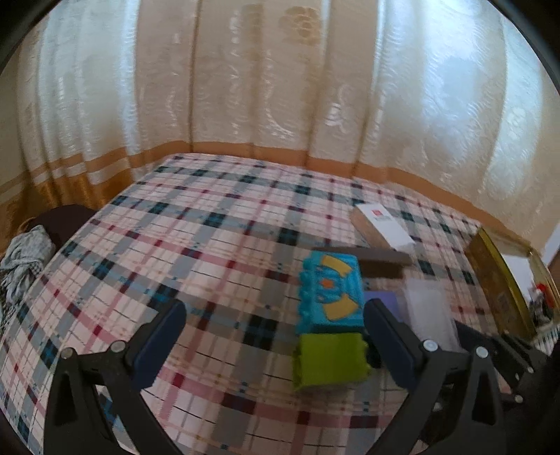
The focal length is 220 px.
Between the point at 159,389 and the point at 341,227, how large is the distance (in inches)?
9.43

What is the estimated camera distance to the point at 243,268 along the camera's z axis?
0.612 ft

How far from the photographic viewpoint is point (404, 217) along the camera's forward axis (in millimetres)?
280

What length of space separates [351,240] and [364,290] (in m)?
0.067

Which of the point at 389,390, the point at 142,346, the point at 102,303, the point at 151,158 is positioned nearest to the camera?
the point at 142,346

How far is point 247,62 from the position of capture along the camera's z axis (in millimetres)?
253

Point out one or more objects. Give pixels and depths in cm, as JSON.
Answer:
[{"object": "plaid-covered bed", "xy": [210, 224], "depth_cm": 22.7}]

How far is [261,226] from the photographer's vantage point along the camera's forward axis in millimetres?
232

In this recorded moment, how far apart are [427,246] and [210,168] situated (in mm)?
356

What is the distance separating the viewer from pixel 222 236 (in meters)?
0.216

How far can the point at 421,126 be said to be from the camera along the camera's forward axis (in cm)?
27.3

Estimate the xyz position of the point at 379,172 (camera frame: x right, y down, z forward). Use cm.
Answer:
(18.7, -12.0, 33.3)

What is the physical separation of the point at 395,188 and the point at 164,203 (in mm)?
381

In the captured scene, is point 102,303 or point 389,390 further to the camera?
point 102,303

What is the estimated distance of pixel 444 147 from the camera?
0.883 feet

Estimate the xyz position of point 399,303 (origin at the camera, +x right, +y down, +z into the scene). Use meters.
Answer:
(0.101, 0.051, 0.144)

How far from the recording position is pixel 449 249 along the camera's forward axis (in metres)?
0.236

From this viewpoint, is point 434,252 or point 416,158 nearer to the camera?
point 434,252
